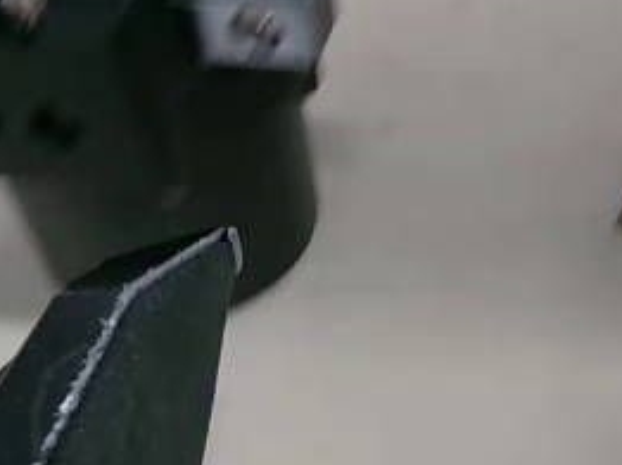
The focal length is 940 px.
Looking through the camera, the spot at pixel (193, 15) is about 0.109 meters away.
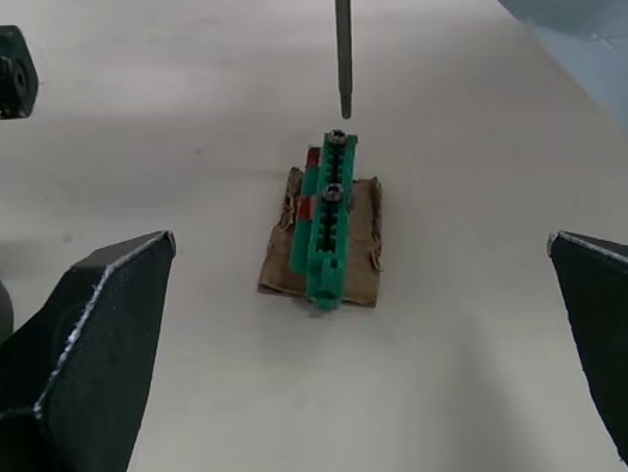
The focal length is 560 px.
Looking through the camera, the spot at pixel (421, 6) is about 0.224 meters away.
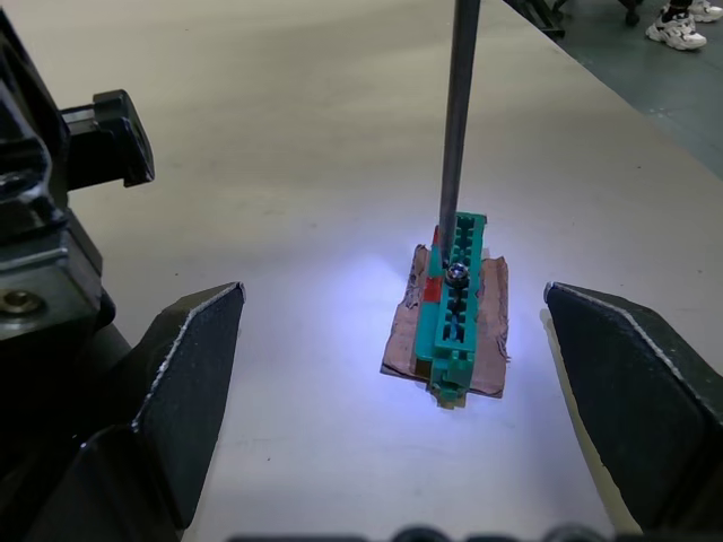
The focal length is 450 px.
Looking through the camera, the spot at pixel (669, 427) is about 0.063 meters away.
